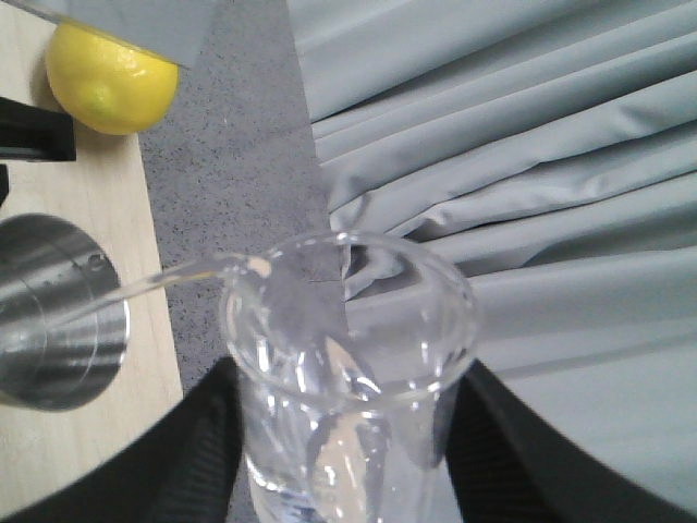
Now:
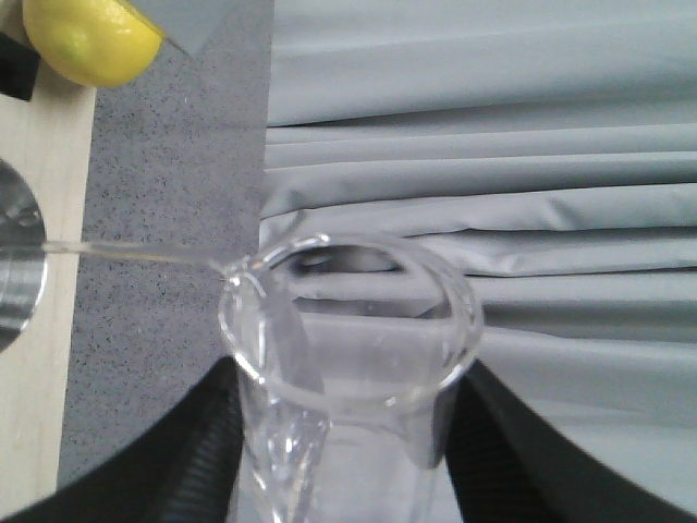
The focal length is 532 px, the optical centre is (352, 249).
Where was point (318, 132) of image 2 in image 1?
[361, 112]
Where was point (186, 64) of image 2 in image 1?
[217, 87]
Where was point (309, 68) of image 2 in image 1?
[336, 52]
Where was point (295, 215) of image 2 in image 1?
[360, 200]
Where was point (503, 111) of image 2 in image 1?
[546, 30]
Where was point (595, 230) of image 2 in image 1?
[681, 125]
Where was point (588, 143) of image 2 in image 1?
[648, 34]
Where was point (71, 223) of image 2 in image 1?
[149, 264]
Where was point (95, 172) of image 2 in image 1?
[160, 212]
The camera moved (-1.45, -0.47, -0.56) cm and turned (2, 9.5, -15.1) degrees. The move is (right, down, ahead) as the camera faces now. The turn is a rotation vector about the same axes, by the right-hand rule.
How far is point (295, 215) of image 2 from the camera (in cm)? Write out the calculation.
In image 1: (360, 200)
Lens distortion: small
Without the rotation = (360, 200) rotated by (-2, -9.5, 15.1) degrees = (283, 210)
Parallax in x = 283 - 295 = -12 px
Pixels from centre = 283 - 352 = -69 px
Depth = (focal length * move right - pixels from centre * move ahead) / parallax = (532 * (-1.45) - (-69) * (-0.56)) / (-12) = (-771.4 - 38.64) / (-12) = -810.04 / (-12) = 67.5 cm
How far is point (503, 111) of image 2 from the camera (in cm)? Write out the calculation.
In image 1: (546, 30)
Lens distortion: small
Without the rotation = (546, 30) rotated by (-2, -9.5, 15.1) degrees = (494, 105)
Parallax in x = 494 - 503 = -9 px, too small to triangulate
Depth by eye ≈ 65.4 cm
